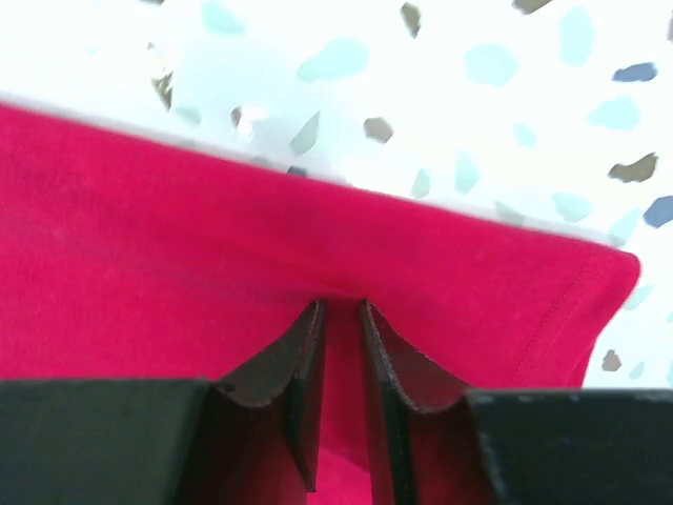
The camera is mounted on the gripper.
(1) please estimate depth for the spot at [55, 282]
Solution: 138 millimeters
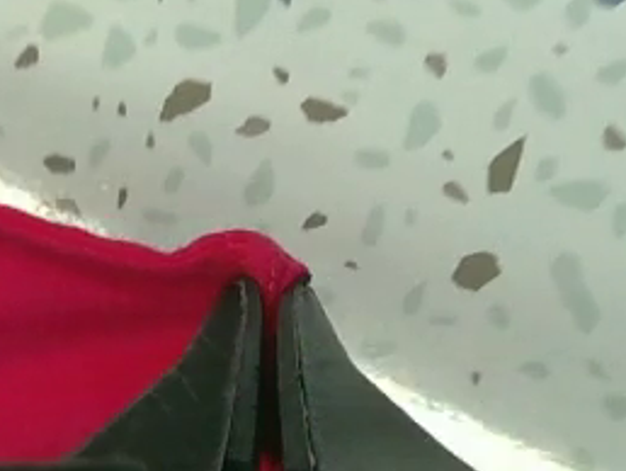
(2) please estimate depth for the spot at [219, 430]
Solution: 89 millimeters
